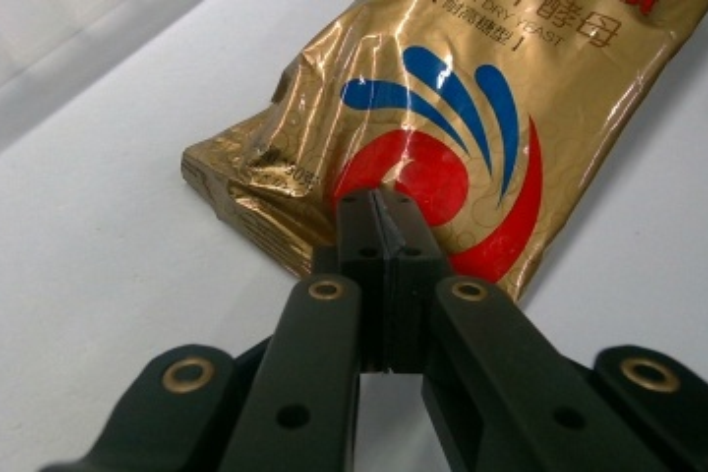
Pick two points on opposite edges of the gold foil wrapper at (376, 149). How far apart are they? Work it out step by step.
True span ≈ 10.8 cm
Endpoints: (185, 149), (608, 149)
Span in pixels = 608 − 185 = 423 px
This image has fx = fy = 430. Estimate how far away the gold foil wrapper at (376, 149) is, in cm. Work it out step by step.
Depth = focal length × true span ÷ span in pixels = 430 × 10.8 ÷ 423 = 11.0 cm
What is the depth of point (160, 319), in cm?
10.9
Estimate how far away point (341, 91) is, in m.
0.105
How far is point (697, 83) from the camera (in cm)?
14.6
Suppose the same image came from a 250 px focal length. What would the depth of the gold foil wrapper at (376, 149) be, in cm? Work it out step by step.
Depth = focal length × true span ÷ span in pixels = 250 × 10.8 ÷ 423 = 6.4 cm
